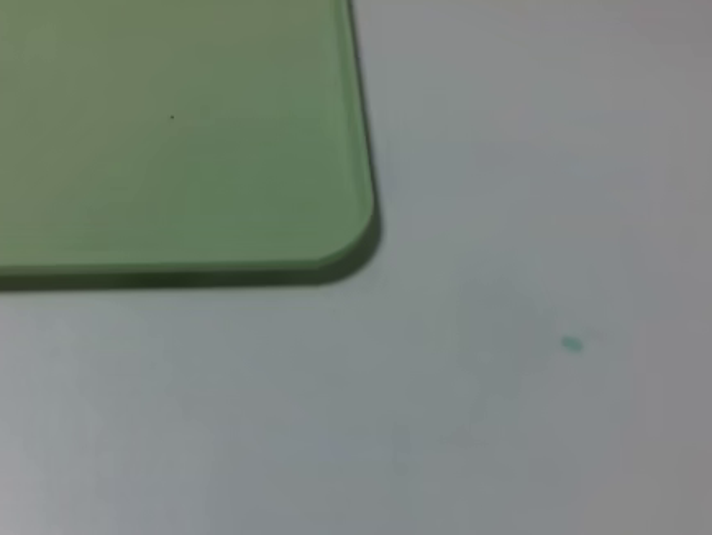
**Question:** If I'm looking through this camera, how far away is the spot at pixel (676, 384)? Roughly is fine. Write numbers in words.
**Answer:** four hundred fifteen millimetres

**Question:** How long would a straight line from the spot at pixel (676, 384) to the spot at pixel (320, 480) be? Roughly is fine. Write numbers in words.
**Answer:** one hundred fifty-three millimetres

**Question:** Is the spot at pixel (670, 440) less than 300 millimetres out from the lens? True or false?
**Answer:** false

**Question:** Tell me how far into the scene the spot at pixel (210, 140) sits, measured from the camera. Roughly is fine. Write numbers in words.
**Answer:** four hundred fifty-three millimetres

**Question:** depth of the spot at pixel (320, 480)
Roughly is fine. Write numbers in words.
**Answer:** three hundred seventy-four millimetres

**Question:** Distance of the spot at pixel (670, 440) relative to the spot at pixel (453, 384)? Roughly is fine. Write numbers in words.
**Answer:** eighty-seven millimetres

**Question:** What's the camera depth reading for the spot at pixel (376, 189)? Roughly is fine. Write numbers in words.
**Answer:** four hundred fifty-two millimetres

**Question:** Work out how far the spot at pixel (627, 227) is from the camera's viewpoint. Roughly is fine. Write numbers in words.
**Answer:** four hundred fifty-seven millimetres

